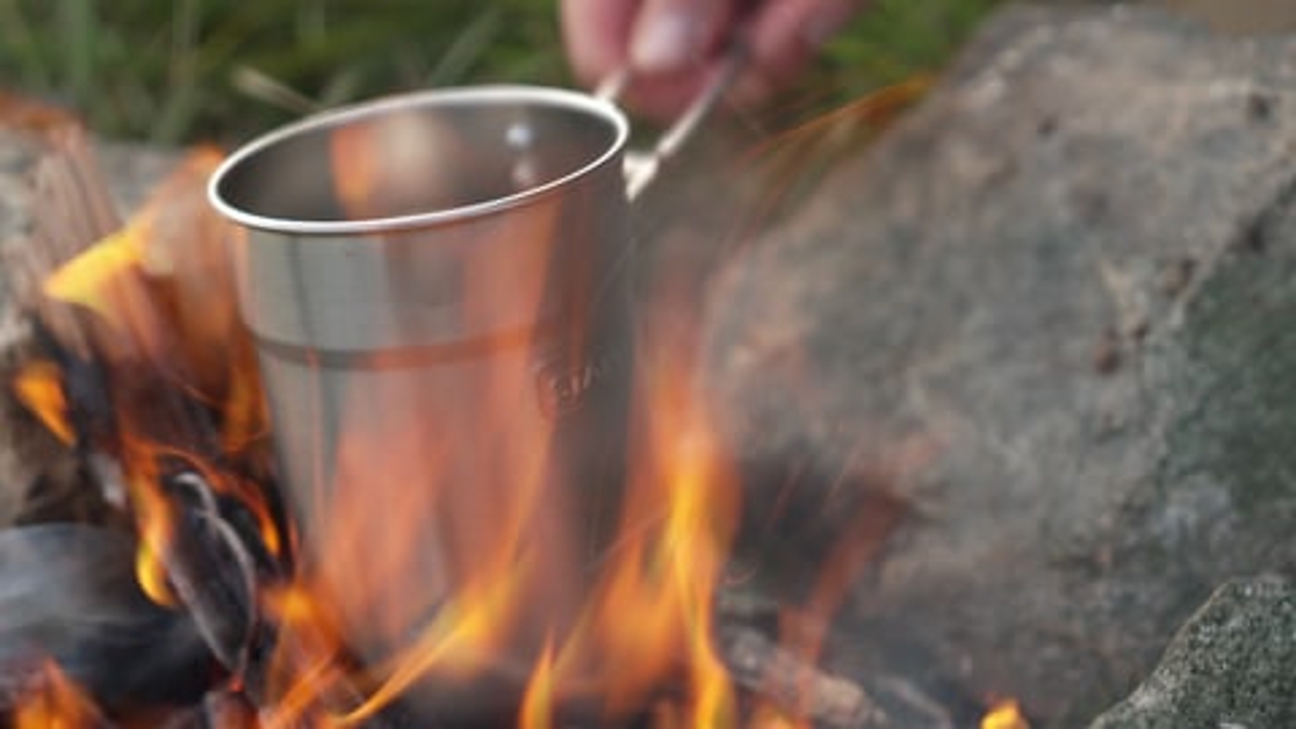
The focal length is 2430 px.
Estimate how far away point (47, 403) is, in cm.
58.7
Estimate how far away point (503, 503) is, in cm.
51.4
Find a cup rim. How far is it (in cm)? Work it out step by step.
Position in the image: (398, 106)
Opposite edges: (209, 193), (625, 117)
Size in the image = sqrt((625 - 209)**2 + (193 - 117)**2) = 423 px
Physical size ~ 9.7 cm
Depth = focal length * physical size / size in the image = 2430 * 9.7 / 423 = 55.7 cm
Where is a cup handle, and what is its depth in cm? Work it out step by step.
Position in the image: (681, 125)
Opposite edges: (627, 163), (743, 44)
Size in the image = sqrt((743 - 627)**2 + (163 - 44)**2) = 166 px
Physical size ~ 4.2 cm
Depth = focal length * physical size / size in the image = 2430 * 4.2 / 166 = 61.5 cm
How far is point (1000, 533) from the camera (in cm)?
62.3
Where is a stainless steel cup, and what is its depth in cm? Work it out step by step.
Position in the image: (452, 349)
Opposite edges: (441, 689), (452, 90)
Size in the image = sqrt((452 - 441)**2 + (689 - 90)**2) = 599 px
Physical size ~ 12.7 cm
Depth = focal length * physical size / size in the image = 2430 * 12.7 / 599 = 51.5 cm
